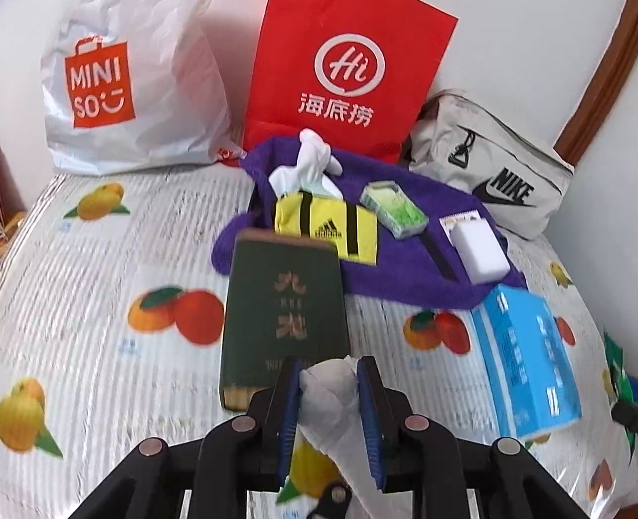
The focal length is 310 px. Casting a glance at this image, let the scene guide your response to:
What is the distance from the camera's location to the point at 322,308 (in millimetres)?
194

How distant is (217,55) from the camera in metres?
0.38

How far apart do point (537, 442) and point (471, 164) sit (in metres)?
0.40

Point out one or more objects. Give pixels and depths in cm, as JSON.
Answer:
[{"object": "white MINISO bag", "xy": [134, 66], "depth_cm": 20.6}, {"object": "dark green box", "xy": [283, 320], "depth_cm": 18.0}, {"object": "fruit-print tablecloth", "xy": [84, 290], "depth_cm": 21.4}, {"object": "purple towel", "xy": [383, 280], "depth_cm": 27.4}, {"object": "beige NIKE pouch", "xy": [498, 175], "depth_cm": 42.1}, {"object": "white sponge", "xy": [480, 250], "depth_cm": 33.8}]

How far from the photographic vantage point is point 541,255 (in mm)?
481

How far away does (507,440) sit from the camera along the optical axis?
0.06 metres

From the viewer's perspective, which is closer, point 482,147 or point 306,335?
point 306,335

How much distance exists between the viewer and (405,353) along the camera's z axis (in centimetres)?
26.1

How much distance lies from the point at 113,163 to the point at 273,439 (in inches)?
14.50

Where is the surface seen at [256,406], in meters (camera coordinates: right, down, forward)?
(-0.020, 0.046, 0.087)

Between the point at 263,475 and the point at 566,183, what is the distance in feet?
2.22

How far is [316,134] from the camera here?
36.3cm

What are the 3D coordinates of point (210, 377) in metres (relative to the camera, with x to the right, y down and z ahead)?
(-0.080, 0.085, 0.202)

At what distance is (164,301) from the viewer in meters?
0.23

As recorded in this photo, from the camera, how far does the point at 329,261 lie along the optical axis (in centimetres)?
22.3

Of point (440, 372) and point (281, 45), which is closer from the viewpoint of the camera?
point (440, 372)

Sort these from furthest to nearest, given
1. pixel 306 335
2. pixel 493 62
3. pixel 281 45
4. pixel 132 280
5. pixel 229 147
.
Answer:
pixel 493 62
pixel 229 147
pixel 281 45
pixel 132 280
pixel 306 335

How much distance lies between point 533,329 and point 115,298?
0.39m
